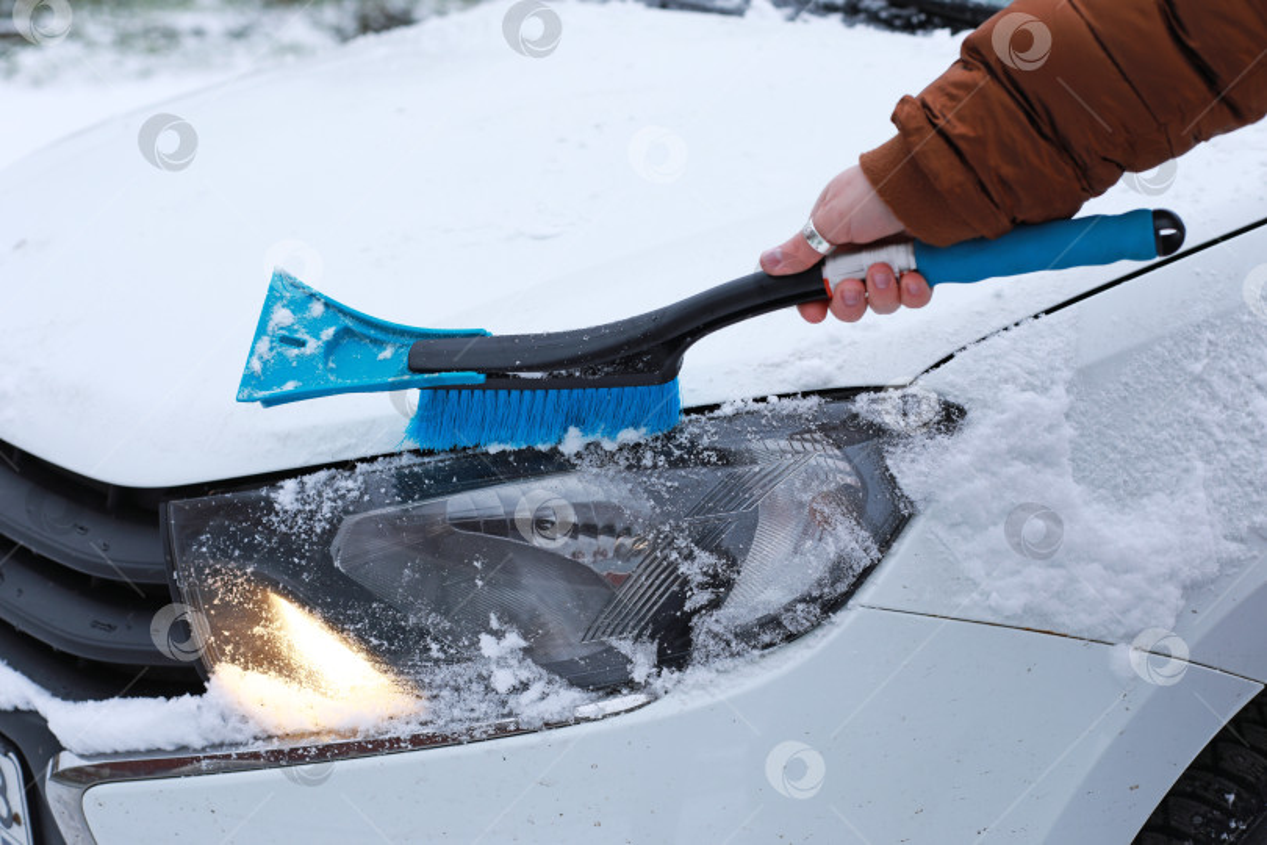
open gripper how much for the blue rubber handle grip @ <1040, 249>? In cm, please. 2.8
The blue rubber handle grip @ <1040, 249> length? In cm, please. 15.2
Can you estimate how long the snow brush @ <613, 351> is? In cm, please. 62.1
